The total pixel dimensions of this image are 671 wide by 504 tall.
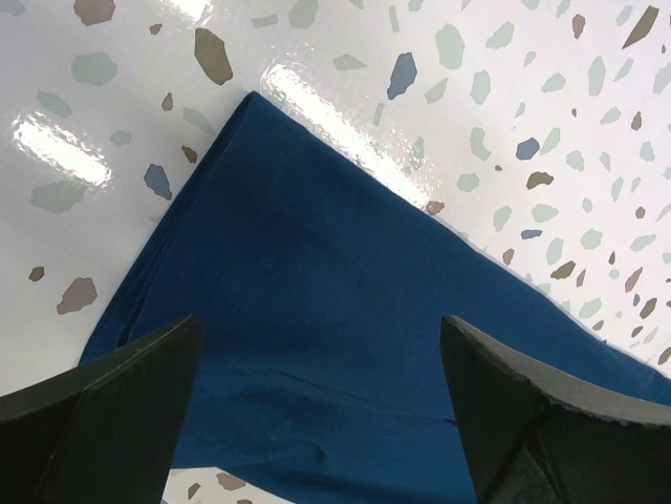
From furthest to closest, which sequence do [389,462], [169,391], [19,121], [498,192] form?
[389,462] → [498,192] → [19,121] → [169,391]

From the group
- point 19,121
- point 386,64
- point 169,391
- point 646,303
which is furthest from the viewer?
point 646,303

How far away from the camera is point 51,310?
0.176 metres

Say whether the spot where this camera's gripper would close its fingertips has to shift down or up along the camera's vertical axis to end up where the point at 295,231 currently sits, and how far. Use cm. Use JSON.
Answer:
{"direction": "up", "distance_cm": 3.6}

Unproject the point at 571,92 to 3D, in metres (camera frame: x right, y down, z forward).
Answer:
(0.127, -0.090, 0.224)

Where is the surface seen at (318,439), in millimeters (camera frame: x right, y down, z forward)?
(-14, 108, 239)

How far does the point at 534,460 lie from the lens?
0.079m

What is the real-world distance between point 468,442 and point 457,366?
0.022m

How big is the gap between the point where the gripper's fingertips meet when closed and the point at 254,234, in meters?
0.064

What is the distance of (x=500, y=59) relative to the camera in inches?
7.98

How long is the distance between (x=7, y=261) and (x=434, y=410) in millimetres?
246

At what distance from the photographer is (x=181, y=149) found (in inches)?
6.72

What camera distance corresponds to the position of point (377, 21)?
6.99 inches

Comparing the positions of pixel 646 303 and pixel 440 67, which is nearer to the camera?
pixel 440 67

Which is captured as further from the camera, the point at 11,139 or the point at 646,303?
the point at 646,303

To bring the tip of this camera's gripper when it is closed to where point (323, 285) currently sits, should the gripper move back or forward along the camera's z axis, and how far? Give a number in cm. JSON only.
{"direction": "forward", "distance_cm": 6.6}

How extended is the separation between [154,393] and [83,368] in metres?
0.020

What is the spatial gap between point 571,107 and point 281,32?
166 millimetres

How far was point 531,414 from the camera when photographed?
79 millimetres

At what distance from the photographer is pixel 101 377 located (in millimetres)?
88

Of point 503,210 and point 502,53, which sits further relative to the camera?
point 503,210

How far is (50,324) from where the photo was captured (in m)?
0.179

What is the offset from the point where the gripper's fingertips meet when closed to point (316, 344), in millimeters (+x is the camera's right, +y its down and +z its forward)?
(-6, 24, 74)

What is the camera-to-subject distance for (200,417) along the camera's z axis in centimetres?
21.1

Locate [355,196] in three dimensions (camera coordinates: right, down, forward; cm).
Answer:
(0.7, -2.9, 20.2)

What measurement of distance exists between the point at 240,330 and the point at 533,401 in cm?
15.4

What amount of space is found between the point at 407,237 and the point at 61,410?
0.575 ft
